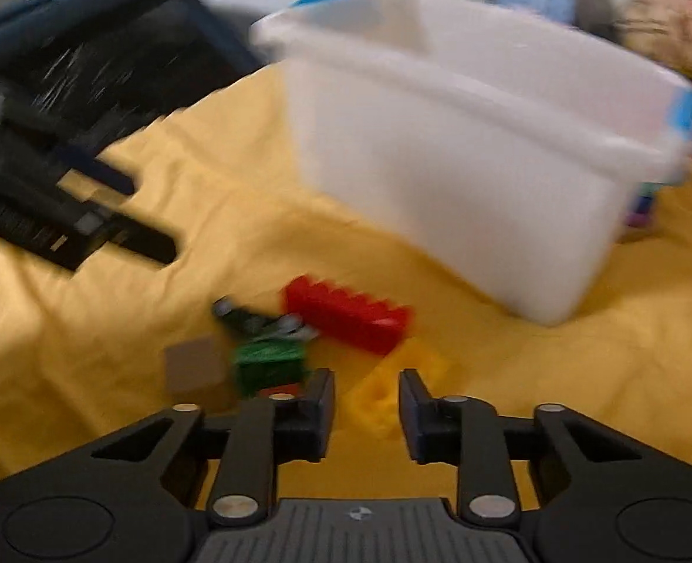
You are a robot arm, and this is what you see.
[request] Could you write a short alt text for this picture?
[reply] A black robot gripper faces a few colorful blocks and a bin on a yellow cloth.
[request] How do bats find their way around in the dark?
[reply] Many bats use echolocation, making calls and listening for the echoes.
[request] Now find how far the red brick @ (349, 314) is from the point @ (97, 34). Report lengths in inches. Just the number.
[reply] 21.3
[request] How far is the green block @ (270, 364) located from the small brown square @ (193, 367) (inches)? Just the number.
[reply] 1.5
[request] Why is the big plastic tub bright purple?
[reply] It's actually white.
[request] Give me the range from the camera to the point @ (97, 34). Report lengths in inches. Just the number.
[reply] 18.1
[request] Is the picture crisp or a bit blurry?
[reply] A bit blurry
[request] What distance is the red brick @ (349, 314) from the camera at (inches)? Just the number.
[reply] 8.9
